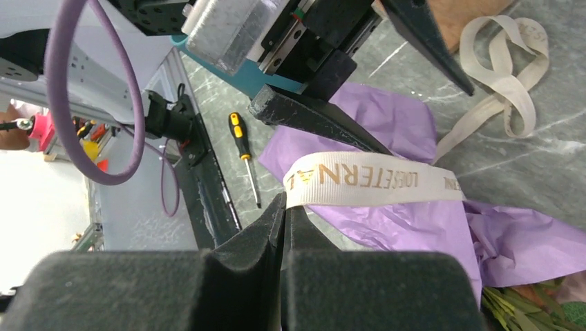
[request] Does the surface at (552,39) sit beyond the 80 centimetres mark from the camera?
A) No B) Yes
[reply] A
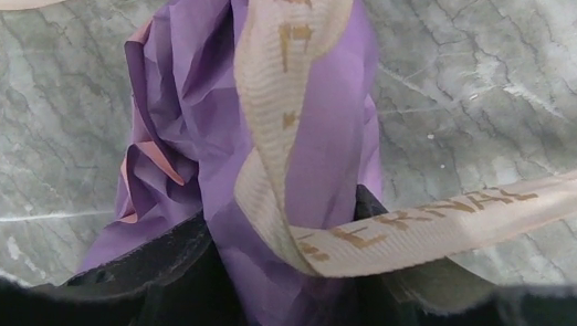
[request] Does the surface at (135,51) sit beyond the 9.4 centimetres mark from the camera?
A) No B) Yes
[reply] B
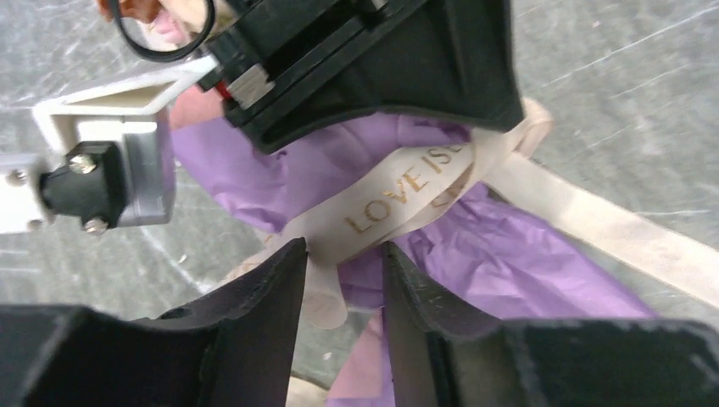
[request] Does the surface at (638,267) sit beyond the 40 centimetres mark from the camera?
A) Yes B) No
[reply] B
